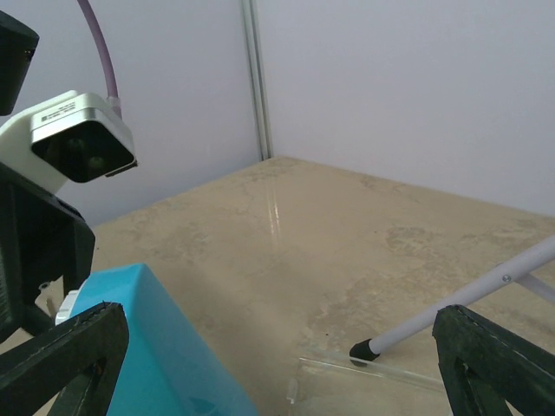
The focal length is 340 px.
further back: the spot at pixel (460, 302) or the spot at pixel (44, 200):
The spot at pixel (460, 302).
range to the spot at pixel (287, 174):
79.6 cm.
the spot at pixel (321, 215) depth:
59.6 cm.
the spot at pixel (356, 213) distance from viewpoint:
58.9 cm.
